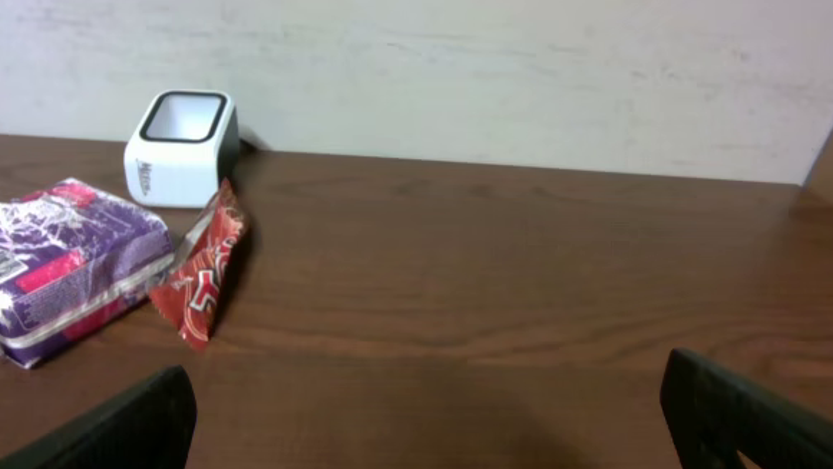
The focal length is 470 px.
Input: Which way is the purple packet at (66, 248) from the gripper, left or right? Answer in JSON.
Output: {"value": "left"}
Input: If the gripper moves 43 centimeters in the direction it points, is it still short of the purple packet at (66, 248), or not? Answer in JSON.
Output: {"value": false}
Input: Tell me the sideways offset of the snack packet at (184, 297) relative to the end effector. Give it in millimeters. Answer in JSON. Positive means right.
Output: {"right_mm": -161}
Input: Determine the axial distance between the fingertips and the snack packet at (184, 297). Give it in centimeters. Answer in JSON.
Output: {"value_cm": 19.6}
